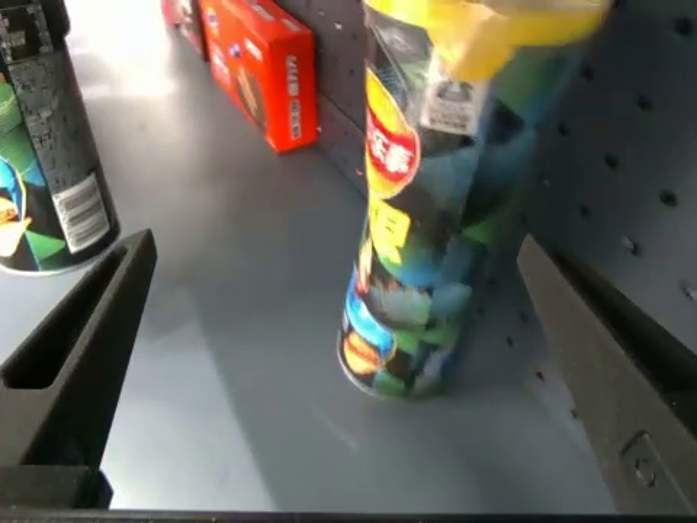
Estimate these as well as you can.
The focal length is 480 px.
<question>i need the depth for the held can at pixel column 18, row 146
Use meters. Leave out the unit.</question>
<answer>0.18</answer>
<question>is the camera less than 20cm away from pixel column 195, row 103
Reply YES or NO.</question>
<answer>NO.</answer>
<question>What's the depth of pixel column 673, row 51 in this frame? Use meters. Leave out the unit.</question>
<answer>0.16</answer>
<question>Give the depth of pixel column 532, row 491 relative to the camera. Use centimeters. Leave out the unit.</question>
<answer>24</answer>
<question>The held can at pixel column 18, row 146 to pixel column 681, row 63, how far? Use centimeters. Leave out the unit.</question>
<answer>24</answer>
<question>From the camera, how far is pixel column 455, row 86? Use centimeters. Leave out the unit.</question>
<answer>14</answer>
